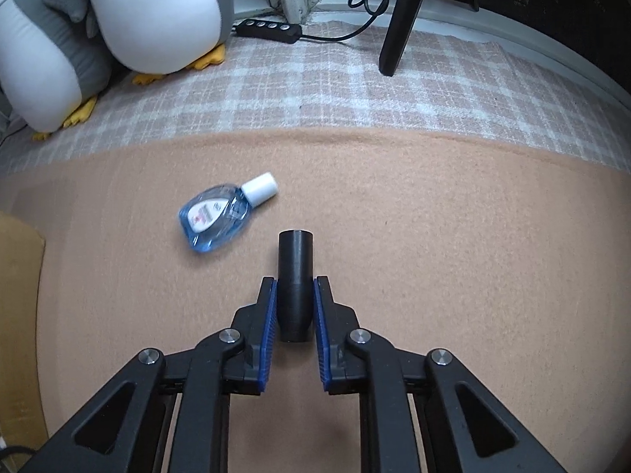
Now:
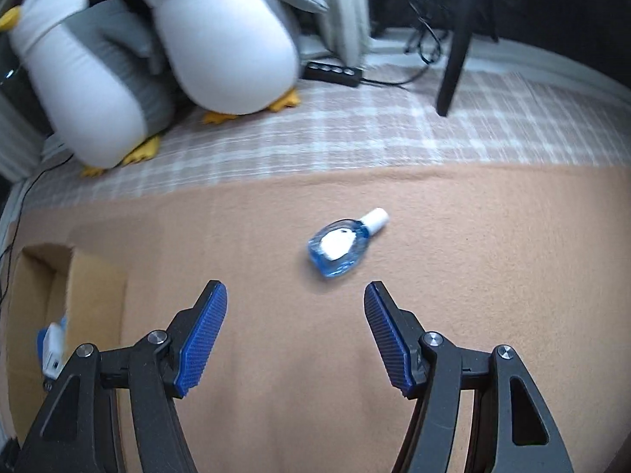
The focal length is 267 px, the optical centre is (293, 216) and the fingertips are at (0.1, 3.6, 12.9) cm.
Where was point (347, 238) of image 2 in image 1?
[218, 207]
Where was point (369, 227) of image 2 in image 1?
[248, 195]
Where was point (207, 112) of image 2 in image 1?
[135, 73]
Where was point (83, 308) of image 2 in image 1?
[1, 268]
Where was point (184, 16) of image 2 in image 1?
out of view
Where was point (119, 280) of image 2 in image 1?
[38, 243]
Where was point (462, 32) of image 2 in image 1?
out of view
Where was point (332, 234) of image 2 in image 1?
[204, 202]
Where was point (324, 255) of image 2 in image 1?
[190, 225]
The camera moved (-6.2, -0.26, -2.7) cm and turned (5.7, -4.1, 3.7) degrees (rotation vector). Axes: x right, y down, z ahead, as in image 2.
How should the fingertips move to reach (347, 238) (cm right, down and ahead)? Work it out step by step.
Match in image 1: (218, 207)
Lens distortion: small
With the camera's turn undone = (218, 207) rotated by (-5.7, 4.1, -3.7) degrees = (239, 238)
Disparity in x = 239 - 347 = -108 px
Pixels from centre = 239 - 293 = -54 px
Depth = (focal length * move right - pixels from centre * move ahead) / disparity = (267 * (-6.2) - (-54) * (-2.7)) / (-108) = (-1655.4 - 145.8) / (-108) = -1801.2 / (-108) = 16.7 cm
Right of the camera = (x - centre x) * depth / focal length = (347 - 293) * 16.7 / 267 = 3.4 cm
Down from the camera = (y - centre y) * depth / focal length = (238 - 216) * 16.7 / 267 = 1.4 cm
Offset = (right, down, depth) - fingertips = (3.4, 1.4, 16.7) - (0.1, 3.6, 12.9) = (3.3, -2.2, 3.8) cm
Would the fingertips close on that exact spot? no
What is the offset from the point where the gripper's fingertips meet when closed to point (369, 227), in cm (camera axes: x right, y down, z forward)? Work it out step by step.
Match in image 1: (248, 195)
Lens distortion: small
With the camera's turn undone = (248, 195) rotated by (-5.7, 4.1, -3.7) degrees = (267, 224)
Disparity in x = 267 - 369 = -102 px
Pixels from centre = 267 - 293 = -26 px
Depth = (focal length * move right - pixels from centre * move ahead) / disparity = (267 * (-6.2) - (-26) * (-2.7)) / (-102) = (-1655.4 - 70.2) / (-102) = -1725.6 / (-102) = 16.9 cm
Right of the camera = (x - centre x) * depth / focal length = (369 - 293) * 16.9 / 267 = 4.8 cm
Down from the camera = (y - centre y) * depth / focal length = (227 - 216) * 16.9 / 267 = 0.7 cm
Offset = (right, down, depth) - fingertips = (4.8, 0.7, 16.9) - (0.1, 3.6, 12.9) = (4.7, -2.9, 4.0) cm
Would the fingertips close on that exact spot? no
